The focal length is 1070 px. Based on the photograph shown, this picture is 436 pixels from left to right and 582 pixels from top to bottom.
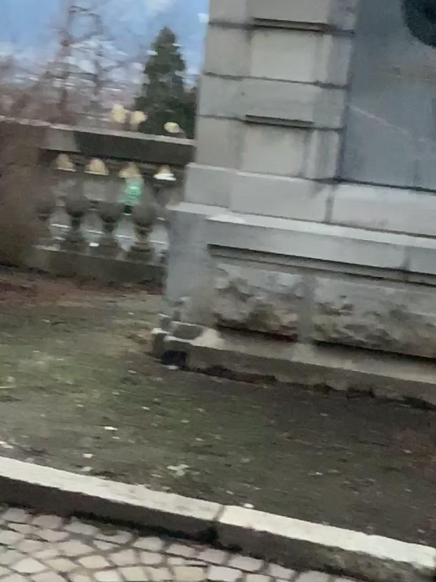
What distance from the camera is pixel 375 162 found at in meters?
5.00

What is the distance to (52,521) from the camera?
11.4 ft

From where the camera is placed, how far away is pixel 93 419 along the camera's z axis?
4.24 m

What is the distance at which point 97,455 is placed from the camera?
3903mm

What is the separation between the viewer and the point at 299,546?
3.37 metres

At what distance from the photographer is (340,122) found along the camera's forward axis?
5.00m

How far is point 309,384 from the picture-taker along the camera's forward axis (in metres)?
4.94

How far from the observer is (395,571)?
130 inches

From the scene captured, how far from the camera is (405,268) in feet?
16.0
